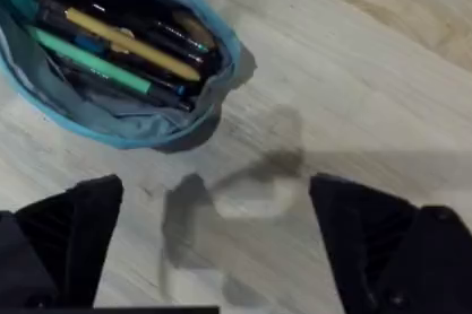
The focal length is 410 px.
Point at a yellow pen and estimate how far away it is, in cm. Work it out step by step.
Location: (131, 45)
Edges: (67, 15), (197, 79)
Apparent span = √((197 - 67)² + (79 - 15)²) = 145 px
Physical span ≈ 11.2 cm
Distance from the camera = focal length × physical span / apparent span = 410 × 11.2 / 145 = 31.7 cm
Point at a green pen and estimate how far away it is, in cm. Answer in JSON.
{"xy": [89, 64], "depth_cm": 30.9}
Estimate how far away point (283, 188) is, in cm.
32.7
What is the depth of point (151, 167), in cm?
34.2
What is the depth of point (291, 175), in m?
0.326
